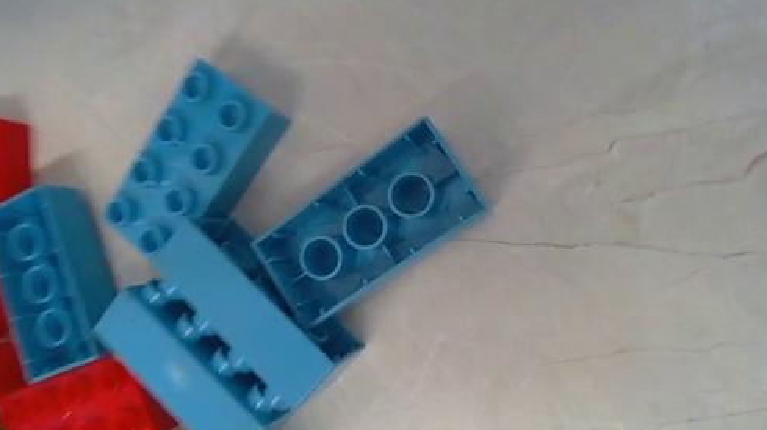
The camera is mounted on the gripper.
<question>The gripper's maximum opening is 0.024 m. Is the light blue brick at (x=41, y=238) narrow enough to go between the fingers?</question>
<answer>no</answer>
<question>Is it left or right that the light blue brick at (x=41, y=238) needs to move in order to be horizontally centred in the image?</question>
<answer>right</answer>
